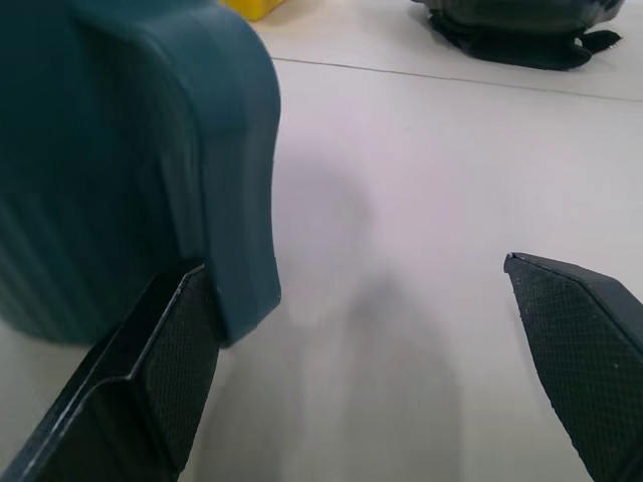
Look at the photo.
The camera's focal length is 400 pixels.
1. How far into the scene is the point at (x=422, y=352), counting from the camera?
~0.118 m
2. distance from camera to the point at (x=240, y=176)?
~0.073 m
3. How distant is the point at (x=564, y=297) from the point at (x=422, y=352)?
~0.050 m
